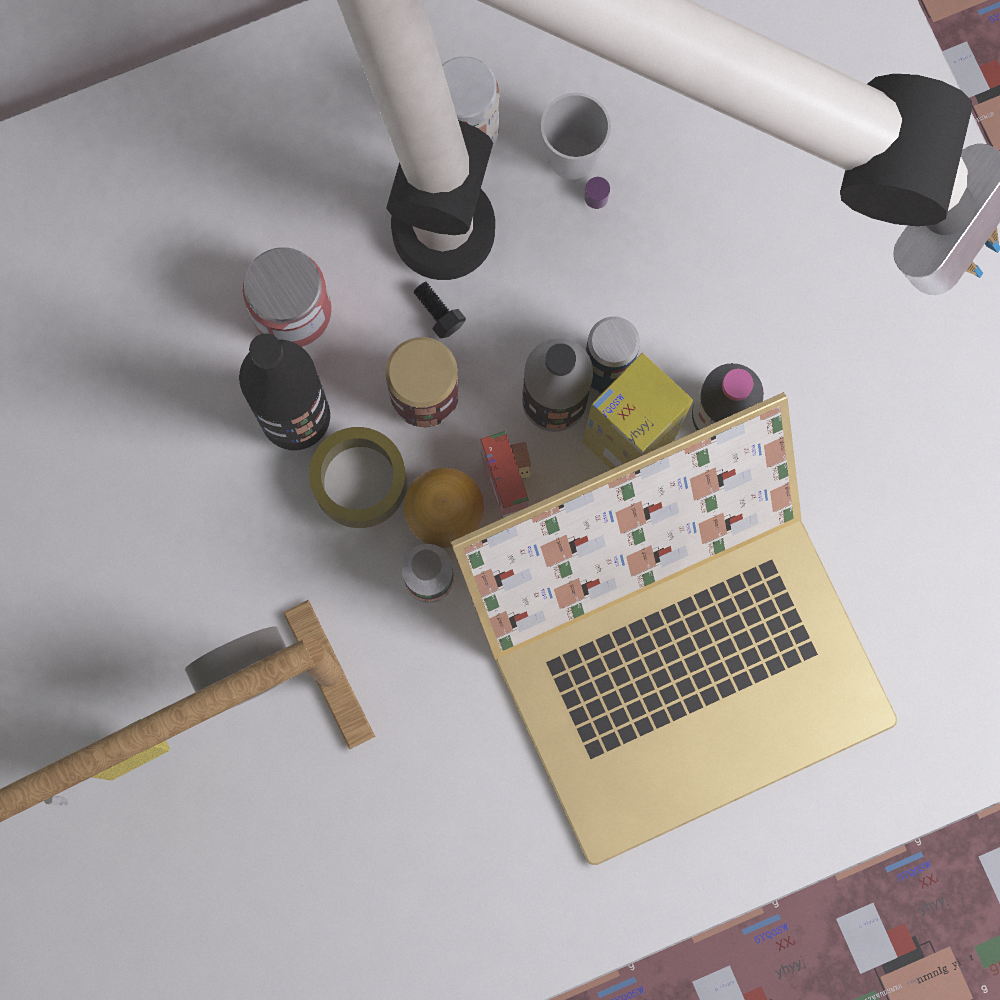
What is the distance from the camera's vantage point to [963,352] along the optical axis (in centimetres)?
222.2

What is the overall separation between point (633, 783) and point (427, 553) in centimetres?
32.6

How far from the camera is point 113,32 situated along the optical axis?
2237 millimetres

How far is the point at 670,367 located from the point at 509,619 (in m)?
0.337

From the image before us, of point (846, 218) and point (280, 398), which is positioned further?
point (846, 218)

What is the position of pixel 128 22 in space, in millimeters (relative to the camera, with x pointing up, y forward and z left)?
(518, 2229, 403)

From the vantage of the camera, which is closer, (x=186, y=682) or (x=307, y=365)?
(x=307, y=365)

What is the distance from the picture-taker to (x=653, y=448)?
207.2cm

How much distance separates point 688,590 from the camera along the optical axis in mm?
2165

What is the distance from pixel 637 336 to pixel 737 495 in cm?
19.1

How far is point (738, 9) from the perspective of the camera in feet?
7.496

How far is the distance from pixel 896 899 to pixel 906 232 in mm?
1243

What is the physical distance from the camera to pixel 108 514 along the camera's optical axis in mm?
2186

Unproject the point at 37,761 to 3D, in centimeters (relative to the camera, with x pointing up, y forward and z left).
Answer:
(-27.3, 214.3, 48.2)

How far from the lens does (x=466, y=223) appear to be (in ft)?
6.664

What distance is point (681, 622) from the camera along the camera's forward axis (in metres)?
2.158
